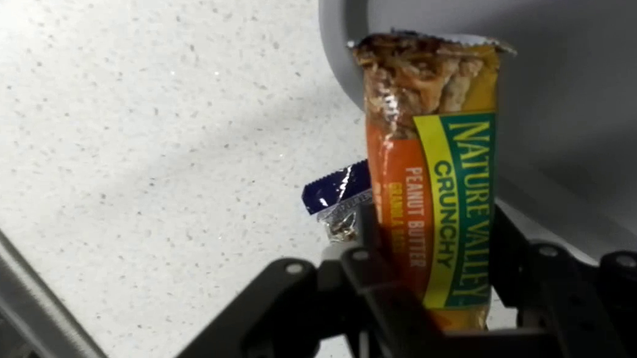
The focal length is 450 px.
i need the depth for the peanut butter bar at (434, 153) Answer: About 13.3 centimetres.
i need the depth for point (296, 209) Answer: About 25.3 centimetres.
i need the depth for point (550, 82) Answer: About 20.6 centimetres.
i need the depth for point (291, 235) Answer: About 26.0 centimetres.
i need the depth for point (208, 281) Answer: About 28.1 centimetres.
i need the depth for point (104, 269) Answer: About 28.6 centimetres.
